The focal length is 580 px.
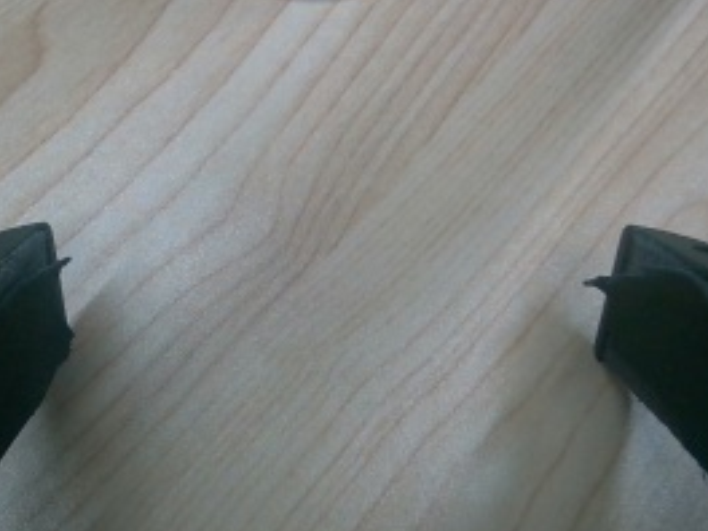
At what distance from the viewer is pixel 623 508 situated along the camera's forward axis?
9.4 centimetres

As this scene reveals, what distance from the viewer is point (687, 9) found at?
0.449 ft

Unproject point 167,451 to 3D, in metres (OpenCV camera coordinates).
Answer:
(-0.029, 0.029, 0.088)

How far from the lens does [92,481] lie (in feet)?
0.280

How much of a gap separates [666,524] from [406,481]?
0.129ft

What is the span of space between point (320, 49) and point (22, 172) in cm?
6.5

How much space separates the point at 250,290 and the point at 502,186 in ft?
0.169

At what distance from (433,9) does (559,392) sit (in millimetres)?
84

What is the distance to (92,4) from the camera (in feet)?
0.398

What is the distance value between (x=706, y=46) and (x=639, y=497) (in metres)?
0.096

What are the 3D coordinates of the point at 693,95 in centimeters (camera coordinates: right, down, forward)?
(6.9, -3.5, 12.7)

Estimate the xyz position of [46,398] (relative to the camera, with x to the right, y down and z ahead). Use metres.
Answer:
(-0.050, 0.022, 0.089)

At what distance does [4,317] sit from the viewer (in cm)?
6.8

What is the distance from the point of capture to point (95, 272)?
98 mm

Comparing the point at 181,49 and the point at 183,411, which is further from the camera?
the point at 181,49

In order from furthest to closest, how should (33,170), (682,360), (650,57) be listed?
(650,57) > (33,170) > (682,360)

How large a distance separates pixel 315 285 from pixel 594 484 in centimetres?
5.4

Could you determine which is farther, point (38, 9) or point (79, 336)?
point (38, 9)

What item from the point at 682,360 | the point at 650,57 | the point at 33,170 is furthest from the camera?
the point at 650,57

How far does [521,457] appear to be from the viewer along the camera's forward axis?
0.095 m

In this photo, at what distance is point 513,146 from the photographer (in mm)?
118

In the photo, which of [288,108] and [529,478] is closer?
[529,478]

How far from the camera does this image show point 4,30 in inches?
4.58
